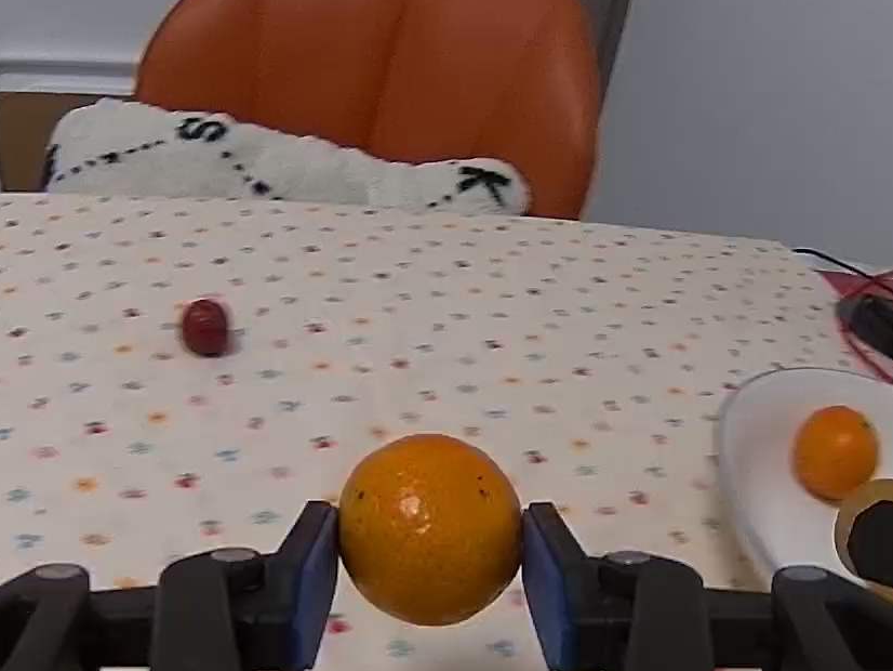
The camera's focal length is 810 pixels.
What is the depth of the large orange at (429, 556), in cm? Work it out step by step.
Real span ~ 3.6 cm
Opposite edges: (429, 434), (429, 625)
Span in the image = 625 - 434 = 191 px
Distance = focal length * real span / span in the image = 810 * 3.6 / 191 = 15.3 cm
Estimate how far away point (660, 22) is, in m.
1.595
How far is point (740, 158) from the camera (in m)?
1.367
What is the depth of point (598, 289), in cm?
47.8
